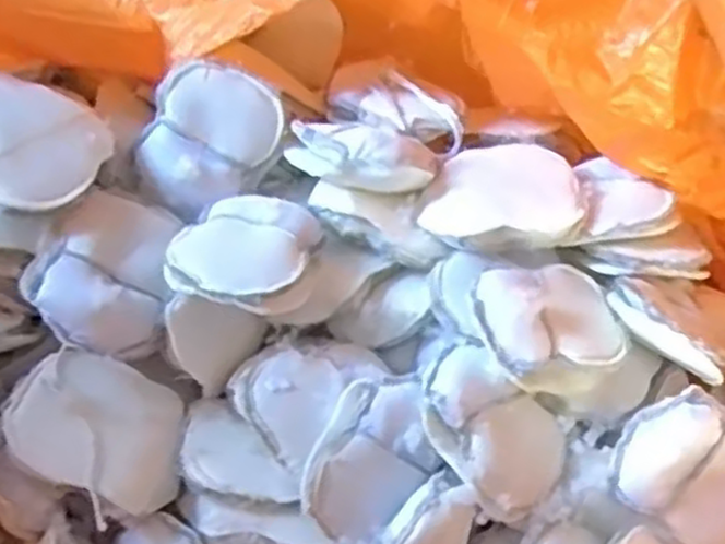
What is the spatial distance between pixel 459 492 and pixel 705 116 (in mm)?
450

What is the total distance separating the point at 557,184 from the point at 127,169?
1.542 feet

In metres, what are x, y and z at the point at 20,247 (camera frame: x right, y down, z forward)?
(-0.333, -0.020, 0.846)

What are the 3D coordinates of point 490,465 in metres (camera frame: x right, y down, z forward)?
(0.122, 0.186, 0.774)

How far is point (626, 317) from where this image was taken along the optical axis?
33.66 inches

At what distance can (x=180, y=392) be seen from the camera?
2.898 ft

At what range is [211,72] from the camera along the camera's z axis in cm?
96.8

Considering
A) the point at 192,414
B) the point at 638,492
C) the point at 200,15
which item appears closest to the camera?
the point at 638,492

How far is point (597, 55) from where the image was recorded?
0.838 m

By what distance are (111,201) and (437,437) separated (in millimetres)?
410

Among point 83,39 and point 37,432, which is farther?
point 83,39

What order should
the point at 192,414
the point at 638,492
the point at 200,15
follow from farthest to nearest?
the point at 200,15
the point at 192,414
the point at 638,492

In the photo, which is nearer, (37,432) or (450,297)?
(37,432)

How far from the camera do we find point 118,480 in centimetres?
82.3

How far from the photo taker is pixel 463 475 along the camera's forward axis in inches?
30.64

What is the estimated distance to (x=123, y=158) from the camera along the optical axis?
936 mm

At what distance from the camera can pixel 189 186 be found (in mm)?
927

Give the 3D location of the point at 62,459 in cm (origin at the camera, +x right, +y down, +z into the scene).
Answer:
(-28.8, 18.4, 80.9)

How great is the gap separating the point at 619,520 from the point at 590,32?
487 millimetres

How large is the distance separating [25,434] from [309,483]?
27.4 centimetres

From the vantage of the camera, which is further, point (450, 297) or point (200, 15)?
point (200, 15)

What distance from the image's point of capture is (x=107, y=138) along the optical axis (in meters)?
0.909

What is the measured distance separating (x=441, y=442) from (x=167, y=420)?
0.284m
